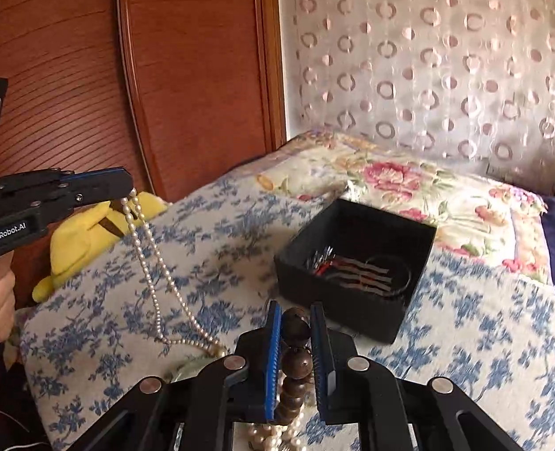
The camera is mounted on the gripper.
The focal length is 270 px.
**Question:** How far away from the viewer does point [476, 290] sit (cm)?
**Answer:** It's about 24.6 cm away.

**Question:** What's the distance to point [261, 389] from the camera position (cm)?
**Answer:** It's about 6.9 cm away.

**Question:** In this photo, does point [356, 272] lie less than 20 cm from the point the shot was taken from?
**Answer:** no

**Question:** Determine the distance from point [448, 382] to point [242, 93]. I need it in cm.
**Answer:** That's roughly 130.9 cm.

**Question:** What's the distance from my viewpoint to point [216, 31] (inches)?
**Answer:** I'd say 35.7 in.

